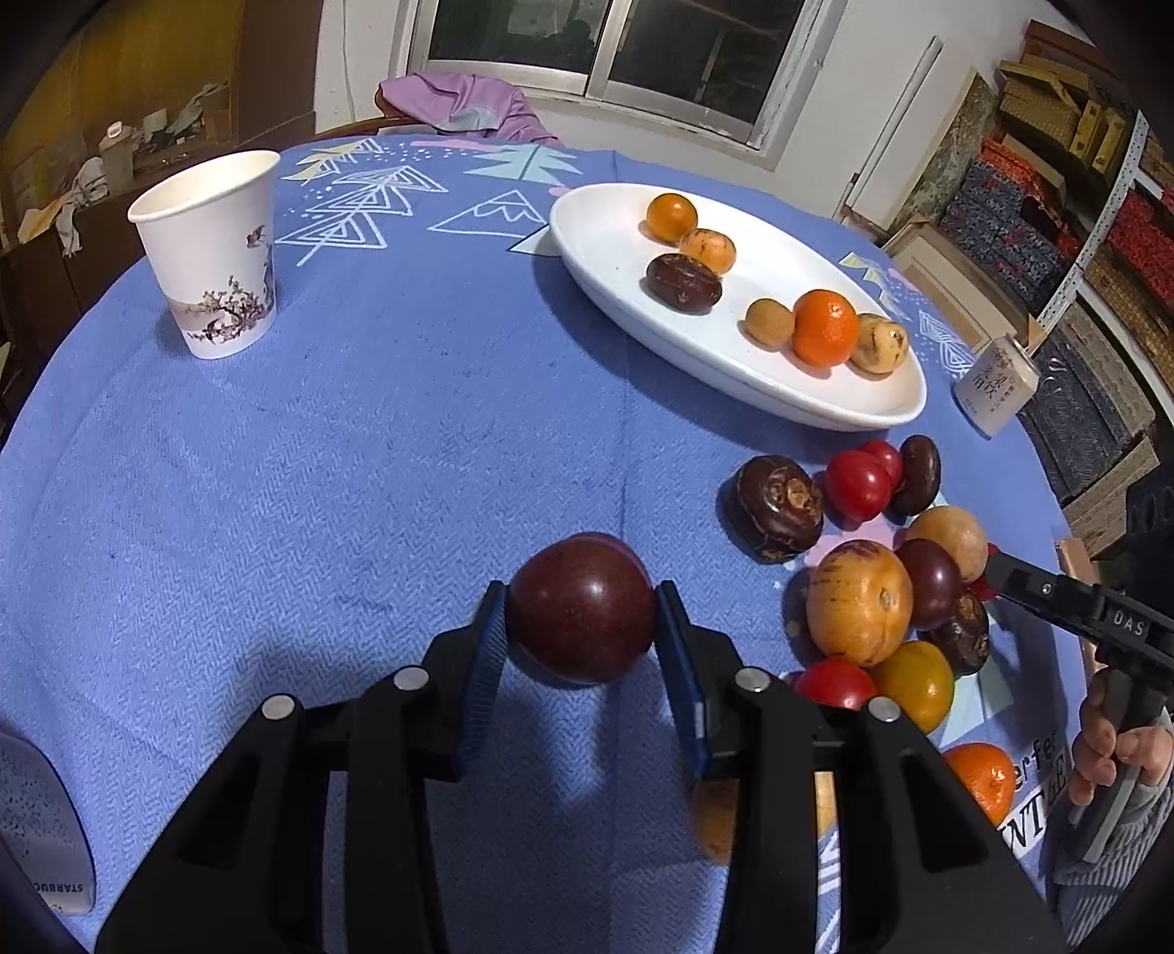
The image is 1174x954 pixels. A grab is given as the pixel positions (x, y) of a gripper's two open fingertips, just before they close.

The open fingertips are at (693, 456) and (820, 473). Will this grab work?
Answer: No

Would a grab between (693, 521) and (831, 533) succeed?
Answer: Yes

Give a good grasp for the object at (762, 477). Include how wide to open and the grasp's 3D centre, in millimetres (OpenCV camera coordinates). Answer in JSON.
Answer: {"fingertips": [[714, 460], [819, 575]], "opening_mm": 63, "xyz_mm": [73, 13, 165]}

